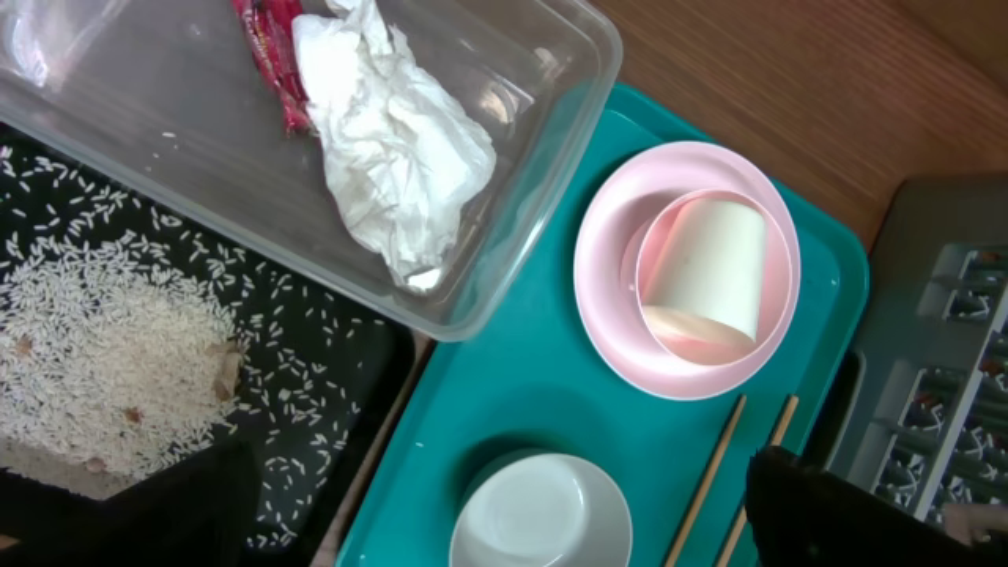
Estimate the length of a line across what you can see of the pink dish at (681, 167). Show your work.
Actual size ≈ 18.8 cm
Opposite edges: (686, 142), (686, 399)
Size in the image = 399 - 142 = 257 px
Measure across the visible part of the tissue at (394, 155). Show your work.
Actual size ≈ 14.0 cm
Opposite edges: (293, 35), (458, 230)
Size in the image = sqrt((458 - 293)^2 + (230 - 35)^2) = 255 px
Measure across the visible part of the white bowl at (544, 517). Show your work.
Actual size ≈ 11.3 cm
Opposite edges: (463, 510), (627, 510)
Size in the image = 627 - 463 = 164 px
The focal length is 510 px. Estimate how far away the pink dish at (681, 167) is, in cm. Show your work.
Depth = focal length * actual size / size in the image = 510 * 18.8 / 257 = 37.3 cm
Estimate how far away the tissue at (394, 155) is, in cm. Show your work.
Depth = focal length * actual size / size in the image = 510 * 14.0 / 255 = 28.0 cm
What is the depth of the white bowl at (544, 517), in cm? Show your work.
Depth = focal length * actual size / size in the image = 510 * 11.3 / 164 = 35.1 cm
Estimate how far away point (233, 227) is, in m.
0.230
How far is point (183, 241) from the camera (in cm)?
30.4
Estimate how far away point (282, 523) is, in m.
0.321
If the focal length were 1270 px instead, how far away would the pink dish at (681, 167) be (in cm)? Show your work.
Depth = focal length * actual size / size in the image = 1270 * 18.8 / 257 = 92.9 cm
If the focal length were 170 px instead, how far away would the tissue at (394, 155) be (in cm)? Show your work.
Depth = focal length * actual size / size in the image = 170 * 14.0 / 255 = 9.3 cm
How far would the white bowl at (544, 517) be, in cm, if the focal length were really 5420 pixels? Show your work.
Depth = focal length * actual size / size in the image = 5420 * 11.3 / 164 = 373.5 cm
